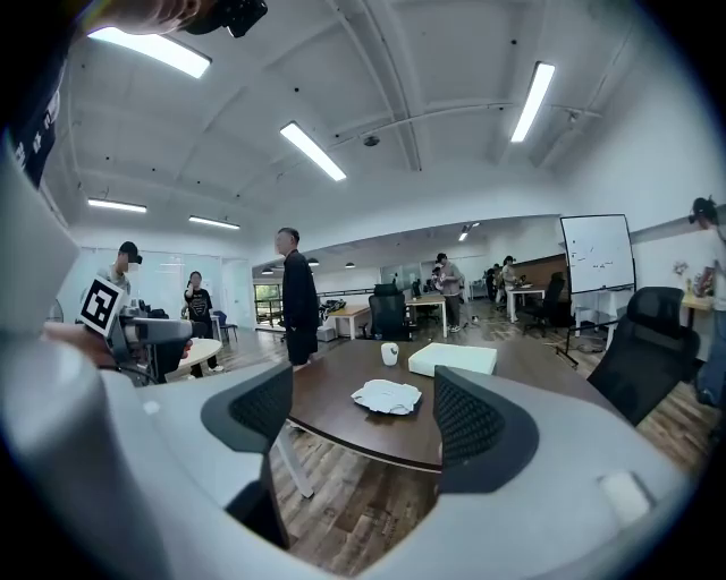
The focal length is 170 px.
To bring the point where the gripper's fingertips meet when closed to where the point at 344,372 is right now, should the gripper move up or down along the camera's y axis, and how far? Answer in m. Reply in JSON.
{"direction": "down", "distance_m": 0.367}

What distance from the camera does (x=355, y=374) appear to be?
0.732 m

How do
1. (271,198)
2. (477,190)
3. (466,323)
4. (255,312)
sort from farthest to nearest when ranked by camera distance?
1. (255,312)
2. (271,198)
3. (466,323)
4. (477,190)

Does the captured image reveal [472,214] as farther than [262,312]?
No

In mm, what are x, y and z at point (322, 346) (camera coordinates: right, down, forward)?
(-817, 1273, 3378)

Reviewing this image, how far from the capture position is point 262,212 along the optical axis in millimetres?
4541

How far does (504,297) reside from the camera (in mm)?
3794

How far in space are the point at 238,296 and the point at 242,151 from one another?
4.812m

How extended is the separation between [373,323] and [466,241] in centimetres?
458.6

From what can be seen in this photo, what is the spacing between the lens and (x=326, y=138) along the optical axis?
236.6 centimetres

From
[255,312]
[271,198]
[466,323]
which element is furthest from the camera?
[255,312]

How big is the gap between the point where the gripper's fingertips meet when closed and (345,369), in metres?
0.773

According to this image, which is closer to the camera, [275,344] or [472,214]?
[472,214]

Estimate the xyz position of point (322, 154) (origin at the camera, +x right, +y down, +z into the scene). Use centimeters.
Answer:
(-50.2, -165.5, 184.3)

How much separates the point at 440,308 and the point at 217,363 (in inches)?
216.16

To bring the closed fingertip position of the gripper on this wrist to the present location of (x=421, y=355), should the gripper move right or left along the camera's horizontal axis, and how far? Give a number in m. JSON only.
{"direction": "right", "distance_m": 0.272}

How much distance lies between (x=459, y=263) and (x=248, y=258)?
7.160 m

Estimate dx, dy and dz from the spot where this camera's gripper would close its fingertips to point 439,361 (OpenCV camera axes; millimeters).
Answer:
(319, 260, 517)

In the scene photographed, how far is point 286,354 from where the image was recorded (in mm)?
3082

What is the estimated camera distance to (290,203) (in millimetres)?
4538

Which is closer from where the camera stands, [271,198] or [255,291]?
[271,198]

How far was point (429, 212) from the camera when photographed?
307.9 cm

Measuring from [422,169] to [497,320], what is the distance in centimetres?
389.0

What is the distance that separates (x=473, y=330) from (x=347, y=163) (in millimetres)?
4323

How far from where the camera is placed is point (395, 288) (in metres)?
2.414

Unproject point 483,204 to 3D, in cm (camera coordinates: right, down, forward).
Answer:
(226.6, -149.8, 263.3)

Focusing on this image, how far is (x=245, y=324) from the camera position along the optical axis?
5.348 metres
